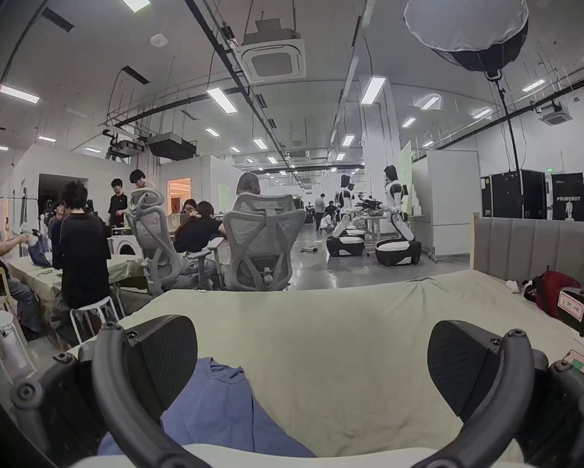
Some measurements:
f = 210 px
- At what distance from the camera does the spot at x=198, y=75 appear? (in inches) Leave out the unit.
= 171.0
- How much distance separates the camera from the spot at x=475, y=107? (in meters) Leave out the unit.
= 4.793
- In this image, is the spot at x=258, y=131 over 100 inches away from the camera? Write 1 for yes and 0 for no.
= 1
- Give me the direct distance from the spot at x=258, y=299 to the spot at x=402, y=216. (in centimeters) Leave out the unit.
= 273.2
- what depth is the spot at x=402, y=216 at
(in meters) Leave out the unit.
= 2.969
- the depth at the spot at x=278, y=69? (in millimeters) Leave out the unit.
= 2711
